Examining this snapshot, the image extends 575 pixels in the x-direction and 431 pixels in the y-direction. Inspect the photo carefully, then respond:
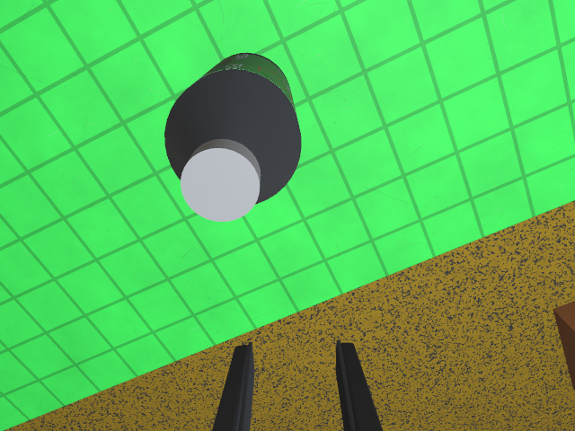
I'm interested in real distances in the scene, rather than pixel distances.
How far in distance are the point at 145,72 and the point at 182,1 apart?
0.059 metres

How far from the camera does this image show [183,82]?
1.088 feet

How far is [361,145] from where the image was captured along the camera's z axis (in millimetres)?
357

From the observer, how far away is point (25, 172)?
359 millimetres

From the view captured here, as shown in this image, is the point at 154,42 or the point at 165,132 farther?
the point at 154,42

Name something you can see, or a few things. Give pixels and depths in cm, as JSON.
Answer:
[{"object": "bottle", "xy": [242, 119], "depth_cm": 18.4}]

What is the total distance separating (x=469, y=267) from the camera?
1.346m

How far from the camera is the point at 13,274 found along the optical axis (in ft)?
1.310

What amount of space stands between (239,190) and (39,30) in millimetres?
256

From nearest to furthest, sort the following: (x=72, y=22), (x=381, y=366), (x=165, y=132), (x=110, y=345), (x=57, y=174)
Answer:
(x=165, y=132)
(x=72, y=22)
(x=57, y=174)
(x=110, y=345)
(x=381, y=366)

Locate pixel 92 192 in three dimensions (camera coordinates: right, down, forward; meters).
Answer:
(-0.168, -0.020, 0.368)

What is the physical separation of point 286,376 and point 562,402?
1.062 m

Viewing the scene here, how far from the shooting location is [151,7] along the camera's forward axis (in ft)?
1.015

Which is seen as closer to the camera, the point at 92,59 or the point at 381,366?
the point at 92,59

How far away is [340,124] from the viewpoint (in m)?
0.349

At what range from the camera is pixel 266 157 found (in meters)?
0.187

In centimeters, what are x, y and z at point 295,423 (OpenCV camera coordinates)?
(2.9, 79.0, 161.8)

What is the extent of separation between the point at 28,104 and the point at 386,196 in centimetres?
30.3
